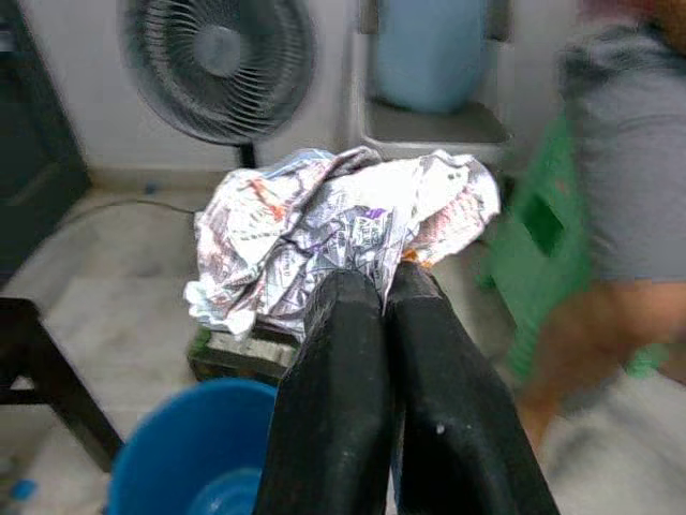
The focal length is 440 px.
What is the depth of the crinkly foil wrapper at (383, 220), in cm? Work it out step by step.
Physical size ≈ 8.2 cm
Edge pixels: (199, 276), (496, 187)
Apparent size = √((496 - 199)² + (276 - 187)²) = 310 px
Depth = focal length · physical size / apparent size = 440 · 8.2 / 310 = 11.6 cm
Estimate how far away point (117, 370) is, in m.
0.955
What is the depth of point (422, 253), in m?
0.111
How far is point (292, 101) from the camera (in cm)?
61.9
